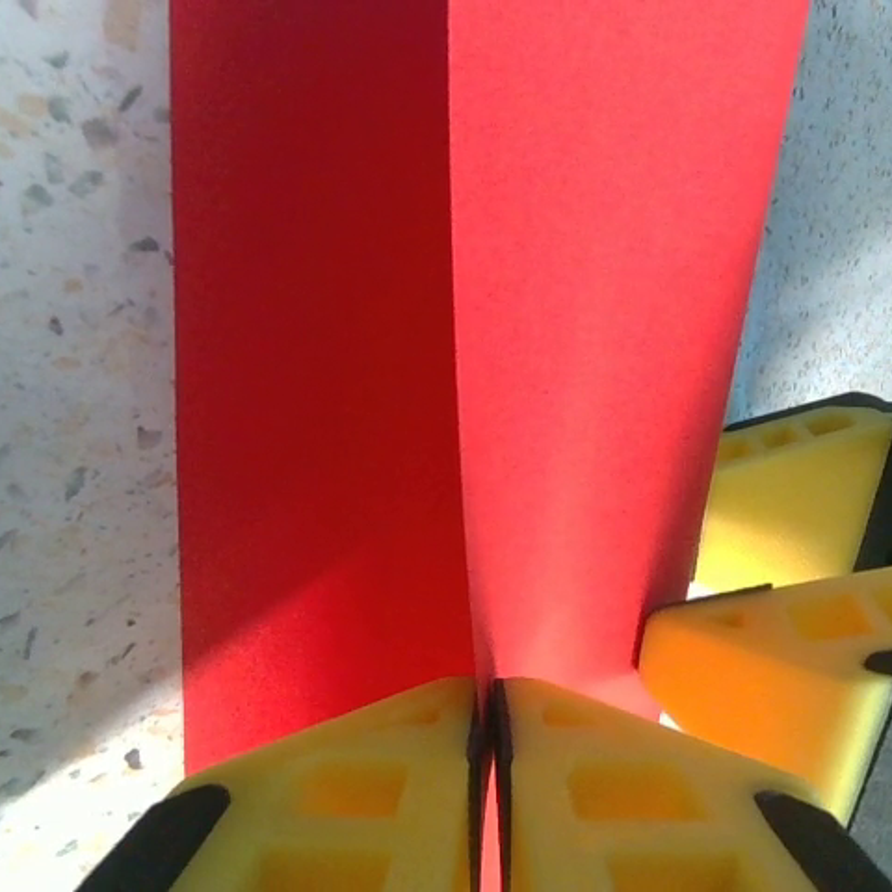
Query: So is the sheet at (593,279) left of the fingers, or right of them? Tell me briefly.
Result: Relative to my fingers, the sheet at (593,279) is on my right.
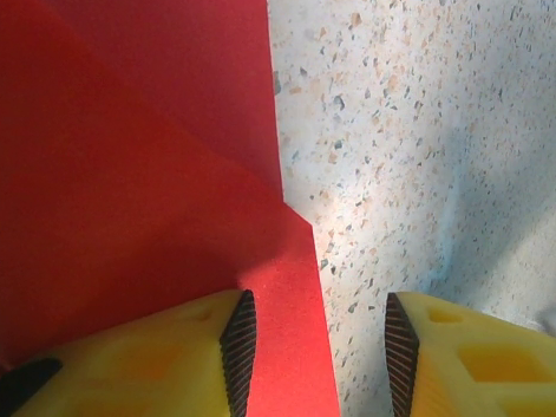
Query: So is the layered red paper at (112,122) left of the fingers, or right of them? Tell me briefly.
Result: Relative to my fingers, the layered red paper at (112,122) is on my left.
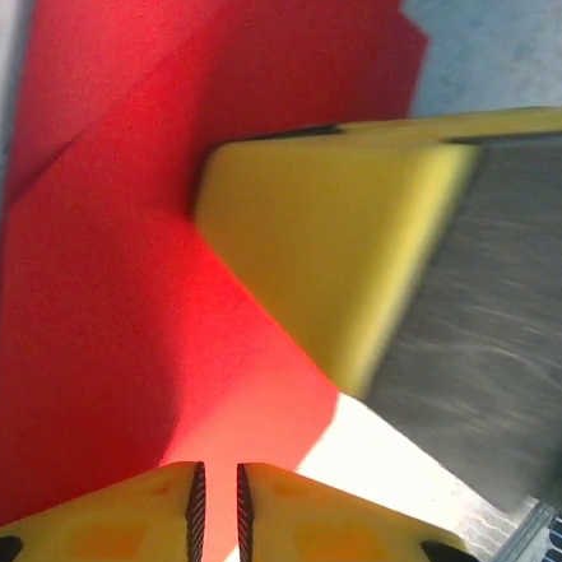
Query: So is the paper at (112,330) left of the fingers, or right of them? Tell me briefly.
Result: Relative to my fingers, the paper at (112,330) is on my left.
